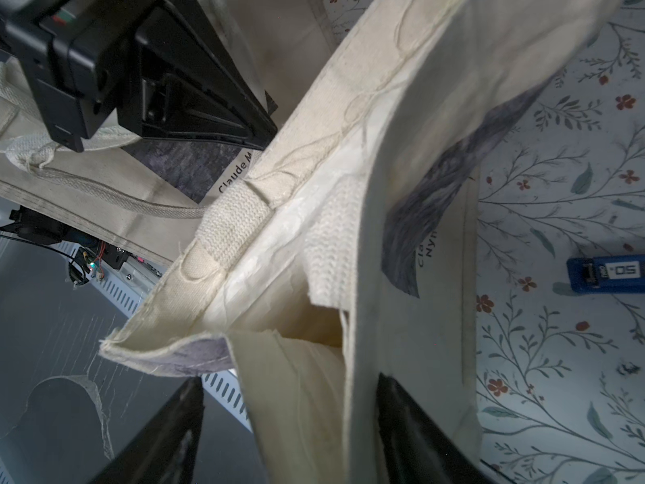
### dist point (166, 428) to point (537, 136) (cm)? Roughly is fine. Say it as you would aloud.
Forty-three centimetres.

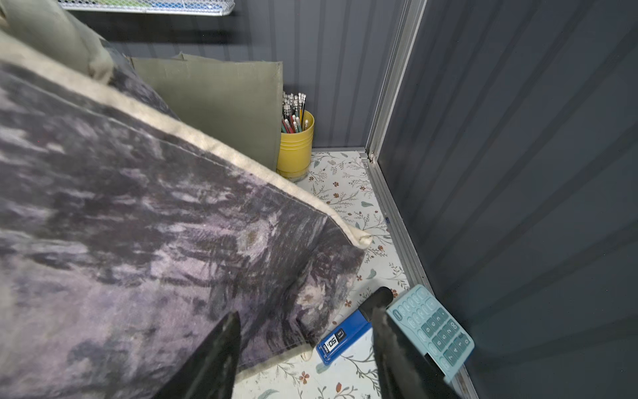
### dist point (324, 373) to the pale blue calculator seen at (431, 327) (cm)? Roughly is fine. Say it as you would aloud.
Twenty centimetres.

